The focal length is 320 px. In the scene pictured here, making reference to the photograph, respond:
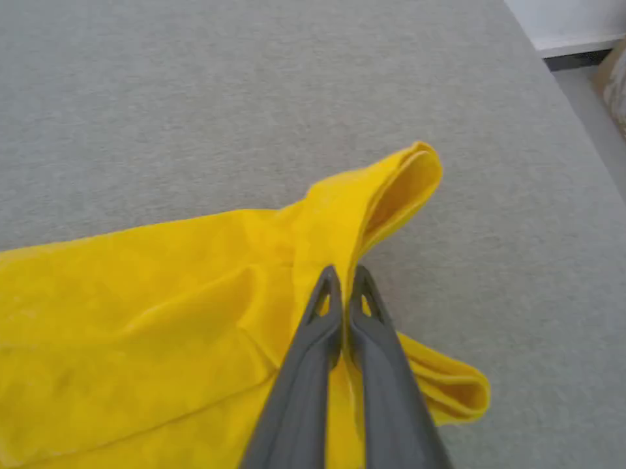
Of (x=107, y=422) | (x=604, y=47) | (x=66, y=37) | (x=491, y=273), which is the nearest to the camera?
(x=107, y=422)

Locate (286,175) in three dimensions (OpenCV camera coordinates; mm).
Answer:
(-14, -31, 177)

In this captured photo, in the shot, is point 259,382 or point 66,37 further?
point 66,37

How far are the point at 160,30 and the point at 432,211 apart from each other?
210 mm

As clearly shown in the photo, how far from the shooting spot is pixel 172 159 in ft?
0.599

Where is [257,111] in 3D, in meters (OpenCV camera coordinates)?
(-0.031, -0.070, 0.194)

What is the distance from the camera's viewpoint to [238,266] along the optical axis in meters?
0.153

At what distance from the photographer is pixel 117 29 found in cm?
23.1

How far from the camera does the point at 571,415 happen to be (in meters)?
0.128

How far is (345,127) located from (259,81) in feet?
0.198

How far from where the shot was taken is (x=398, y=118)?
192 millimetres

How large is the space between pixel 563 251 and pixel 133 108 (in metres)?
0.253

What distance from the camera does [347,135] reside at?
0.187 meters

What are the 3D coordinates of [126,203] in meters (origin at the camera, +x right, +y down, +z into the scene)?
(-0.094, -0.015, 0.174)

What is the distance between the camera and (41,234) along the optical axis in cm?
16.9

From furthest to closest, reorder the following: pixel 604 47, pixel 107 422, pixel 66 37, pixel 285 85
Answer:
pixel 604 47 → pixel 66 37 → pixel 285 85 → pixel 107 422

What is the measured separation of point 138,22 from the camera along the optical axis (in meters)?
0.234

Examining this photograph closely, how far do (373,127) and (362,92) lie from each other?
0.027m

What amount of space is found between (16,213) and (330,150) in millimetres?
164

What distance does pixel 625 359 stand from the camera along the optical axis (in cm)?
13.6

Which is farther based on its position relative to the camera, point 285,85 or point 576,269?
point 285,85

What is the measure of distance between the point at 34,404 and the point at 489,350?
0.198m
